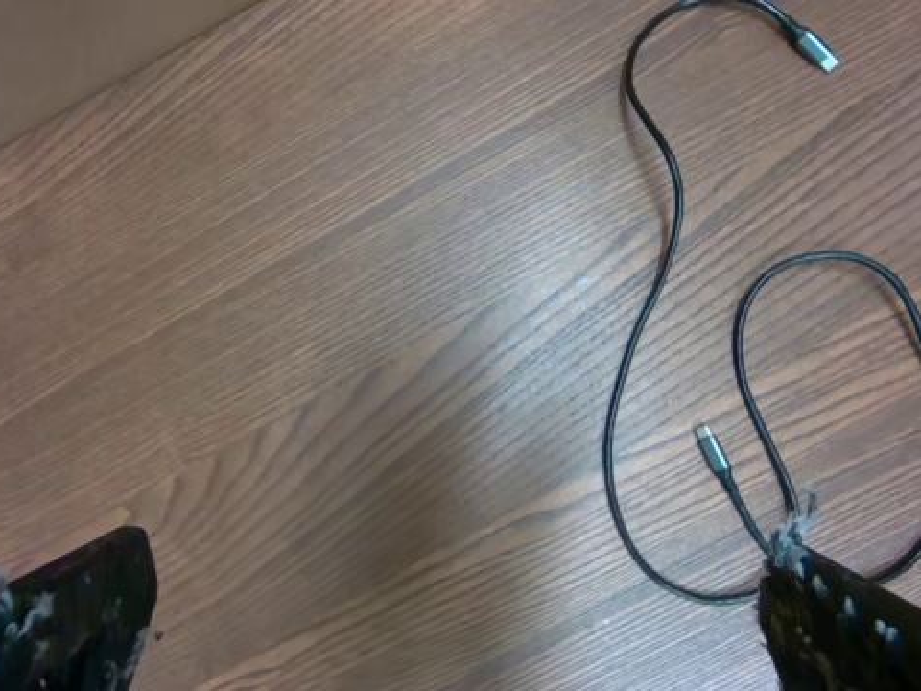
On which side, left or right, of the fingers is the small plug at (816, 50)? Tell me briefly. Hmm, right.
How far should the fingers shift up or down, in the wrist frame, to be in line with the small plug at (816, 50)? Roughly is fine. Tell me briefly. Around 7 centimetres up, I think.
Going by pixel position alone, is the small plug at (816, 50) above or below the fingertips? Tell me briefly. In the image, the small plug at (816, 50) is above the fingertips.
